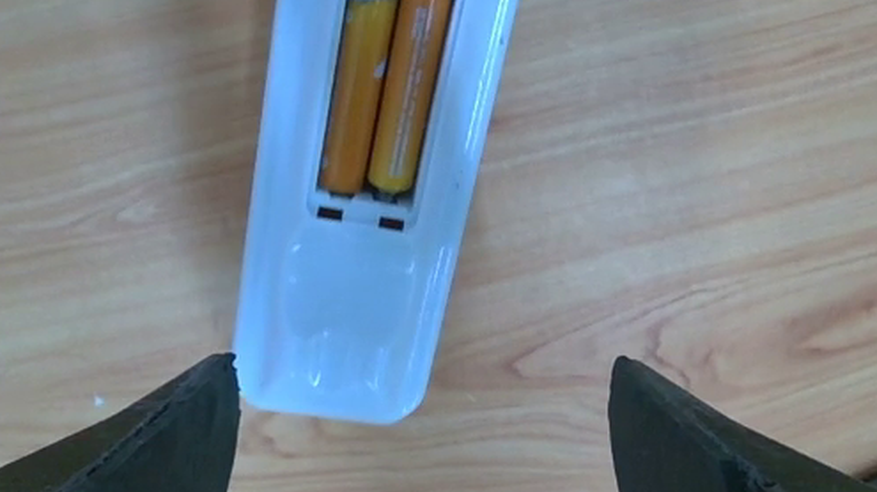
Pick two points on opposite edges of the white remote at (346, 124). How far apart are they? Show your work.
Actual size ≈ 4.8 cm
Endpoints: (262, 114), (484, 142)
Apparent size = √((484 − 262)² + (142 − 114)²) = 224 px
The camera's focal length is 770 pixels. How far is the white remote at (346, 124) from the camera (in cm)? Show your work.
Depth = focal length × actual size ÷ apparent size = 770 × 4.8 ÷ 224 = 16.5 cm
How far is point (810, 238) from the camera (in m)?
0.204
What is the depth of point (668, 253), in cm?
20.2
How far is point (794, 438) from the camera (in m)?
0.231
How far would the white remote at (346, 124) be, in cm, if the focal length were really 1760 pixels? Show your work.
Depth = focal length × actual size ÷ apparent size = 1760 × 4.8 ÷ 224 = 37.7 cm
